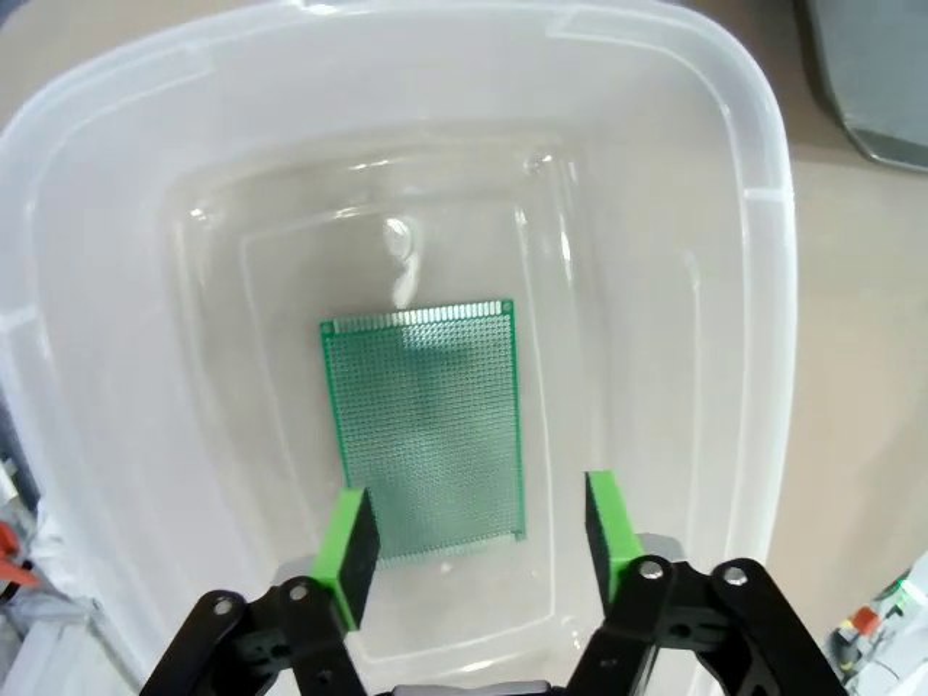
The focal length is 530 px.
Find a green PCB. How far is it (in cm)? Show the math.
Pixel: (424, 380)
Edges: (339, 443), (518, 420)
Span in pixels = √((518 − 339)² + (443 − 420)²) = 180 px
Real span ≈ 8.1 cm
Depth = focal length × real span ÷ span in pixels = 530 × 8.1 ÷ 180 = 23.9 cm
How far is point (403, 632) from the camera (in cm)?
26.0
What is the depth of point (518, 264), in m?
0.22
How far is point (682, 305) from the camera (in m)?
0.18
